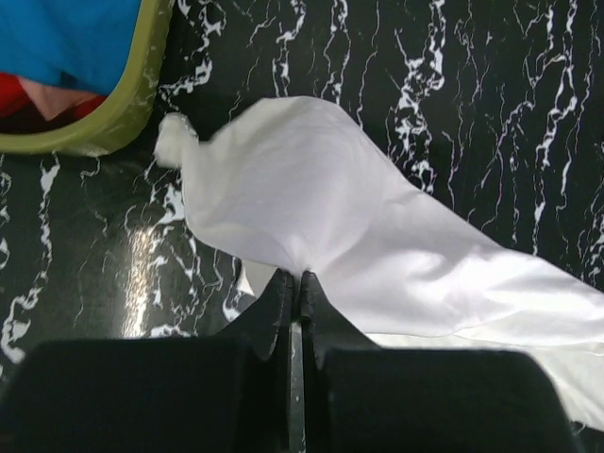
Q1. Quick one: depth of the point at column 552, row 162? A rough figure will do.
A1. 0.51 metres

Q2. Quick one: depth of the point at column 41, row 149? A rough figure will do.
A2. 0.22 metres

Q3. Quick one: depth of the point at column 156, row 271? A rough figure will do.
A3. 0.40 metres

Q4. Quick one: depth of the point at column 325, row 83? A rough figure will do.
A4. 0.43 metres

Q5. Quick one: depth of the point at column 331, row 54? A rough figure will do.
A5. 0.43 metres

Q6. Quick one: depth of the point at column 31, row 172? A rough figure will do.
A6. 0.37 metres

